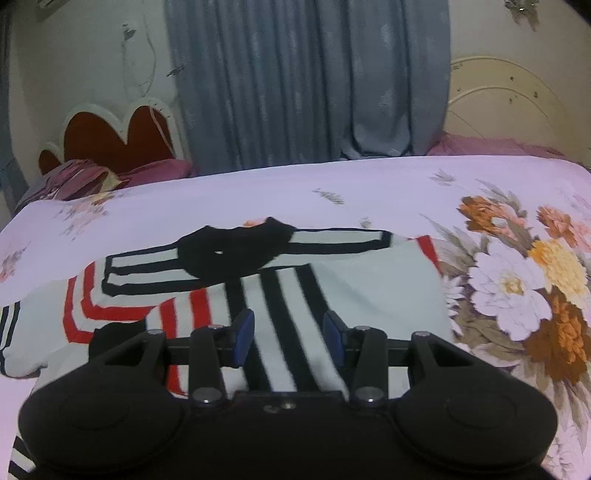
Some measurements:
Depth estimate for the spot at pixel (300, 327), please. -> 24.1 centimeters
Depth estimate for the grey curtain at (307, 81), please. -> 127.4 centimeters
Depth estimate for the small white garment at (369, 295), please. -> 25.7 centimeters
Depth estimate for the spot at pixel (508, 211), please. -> 34.4 centimeters
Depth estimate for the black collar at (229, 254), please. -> 33.5 centimeters
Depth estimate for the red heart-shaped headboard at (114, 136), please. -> 142.7 centimeters
